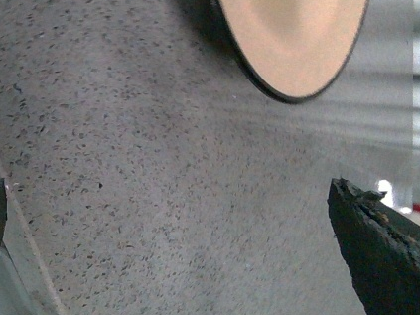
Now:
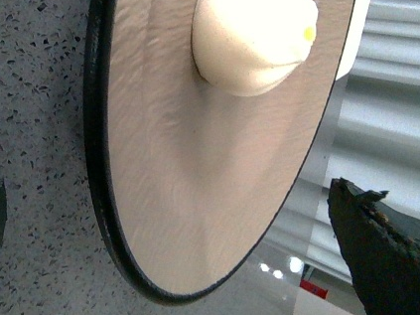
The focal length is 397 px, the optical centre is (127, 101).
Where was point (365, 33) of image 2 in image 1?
out of view
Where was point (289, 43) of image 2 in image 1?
out of view
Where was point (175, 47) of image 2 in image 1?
out of view
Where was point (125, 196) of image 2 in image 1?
[229, 4]
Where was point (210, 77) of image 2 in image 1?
out of view
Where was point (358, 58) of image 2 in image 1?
out of view
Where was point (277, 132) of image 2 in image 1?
out of view
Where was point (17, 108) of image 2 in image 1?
out of view
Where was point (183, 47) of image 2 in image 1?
out of view
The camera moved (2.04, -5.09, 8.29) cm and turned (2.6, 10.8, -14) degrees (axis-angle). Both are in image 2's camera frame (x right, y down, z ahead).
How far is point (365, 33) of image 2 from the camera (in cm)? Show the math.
Same point in image 1: out of view, so can't triangulate
Depth ≈ 53.6 cm
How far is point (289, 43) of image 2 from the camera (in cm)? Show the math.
Same point in image 1: out of view, so can't triangulate
Depth ≈ 13.5 cm
